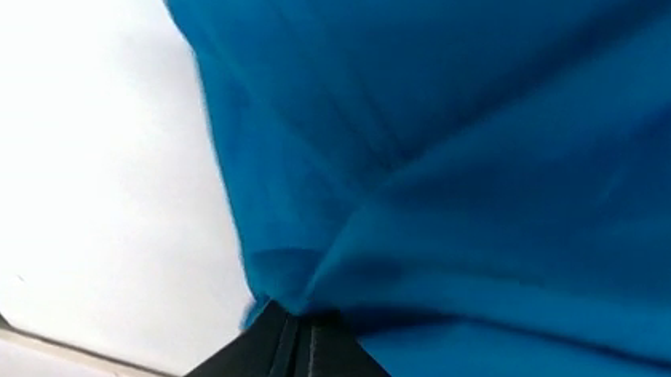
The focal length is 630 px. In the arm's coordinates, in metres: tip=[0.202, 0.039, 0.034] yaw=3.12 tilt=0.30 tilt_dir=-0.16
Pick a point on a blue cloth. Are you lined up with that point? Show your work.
Blue cloth: at (534, 126)
Where the gripper would land: (329, 242)
Offset right in the image ≈ 0.041 m
Offset up in the image ≈ 0.049 m
Image right, in the arm's axes = (cos(yaw), sin(yaw)) = (cos(3.12), sin(3.12)) = (-1.000, 0.022)
Image up, in the arm's axes = (-sin(yaw), cos(yaw)) = (-0.022, -1.000)
Move = offset right * image right + offset up * image up = 0.041 * (-1.000, 0.022) + 0.049 * (-0.022, -1.000) = (-0.042, -0.048) m
New position = tip + move = (0.202, 0.039) + (-0.042, -0.048) = (0.160, -0.009) m
Distance to move = sqrt((-0.042)^2 + (-0.048)^2) = 0.064 m
Lined up (within 0.02 m)? 0.064 >= 0.02, so no
